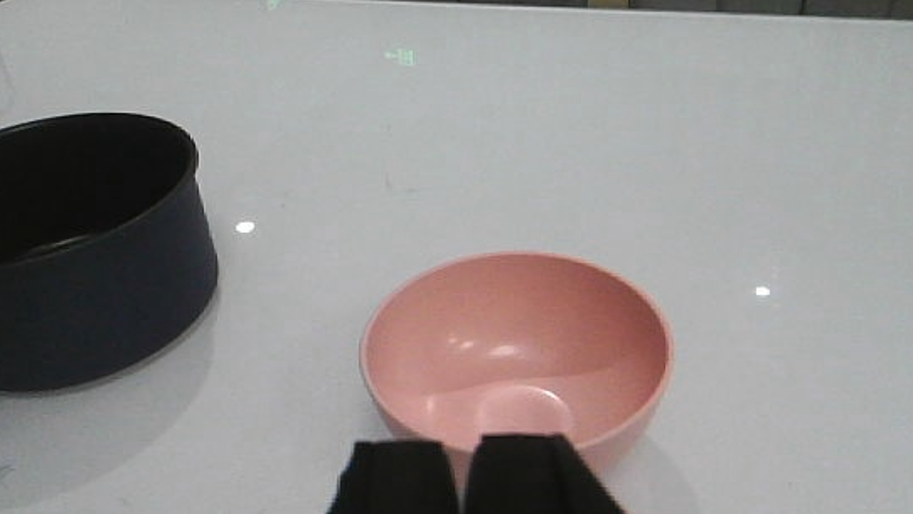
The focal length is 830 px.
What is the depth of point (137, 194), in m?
0.542
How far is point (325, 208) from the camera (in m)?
0.574
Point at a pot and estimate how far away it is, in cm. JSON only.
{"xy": [63, 260], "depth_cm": 38.6}
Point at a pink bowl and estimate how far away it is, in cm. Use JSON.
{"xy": [492, 342], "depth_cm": 41.4}
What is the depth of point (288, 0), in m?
0.967
